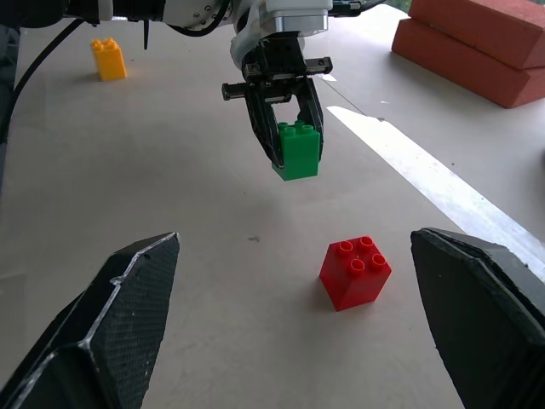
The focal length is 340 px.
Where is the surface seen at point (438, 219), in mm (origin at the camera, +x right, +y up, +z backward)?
(148, -13, -290)

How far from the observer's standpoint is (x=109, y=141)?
1.118ft

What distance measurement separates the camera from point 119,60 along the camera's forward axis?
431 millimetres

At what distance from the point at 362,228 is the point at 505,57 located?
36.7cm

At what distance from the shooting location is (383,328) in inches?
8.42

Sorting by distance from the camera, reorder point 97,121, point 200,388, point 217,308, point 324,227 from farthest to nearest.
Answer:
point 97,121, point 324,227, point 217,308, point 200,388

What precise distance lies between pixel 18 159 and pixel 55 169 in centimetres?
4.3

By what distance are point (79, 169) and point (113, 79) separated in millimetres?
188

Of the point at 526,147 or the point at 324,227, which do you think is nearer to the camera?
the point at 324,227

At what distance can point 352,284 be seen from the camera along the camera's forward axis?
8.03 inches

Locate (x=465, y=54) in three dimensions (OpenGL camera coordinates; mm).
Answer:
(291, 222, -488)

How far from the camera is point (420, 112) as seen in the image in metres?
0.433

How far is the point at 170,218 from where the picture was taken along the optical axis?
26.9 cm

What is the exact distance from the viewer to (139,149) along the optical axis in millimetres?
334

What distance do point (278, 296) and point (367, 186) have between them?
0.484 feet

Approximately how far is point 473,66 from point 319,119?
350 mm

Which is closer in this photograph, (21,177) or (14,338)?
(14,338)

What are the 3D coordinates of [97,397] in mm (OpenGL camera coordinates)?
(-31, -35, -59)

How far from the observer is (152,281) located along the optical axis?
0.265 ft

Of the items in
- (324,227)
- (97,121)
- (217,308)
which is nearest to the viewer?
(217,308)

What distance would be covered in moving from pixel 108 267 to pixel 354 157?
12.21 inches

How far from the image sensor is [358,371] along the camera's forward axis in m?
0.194

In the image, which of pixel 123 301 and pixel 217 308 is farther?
pixel 217 308
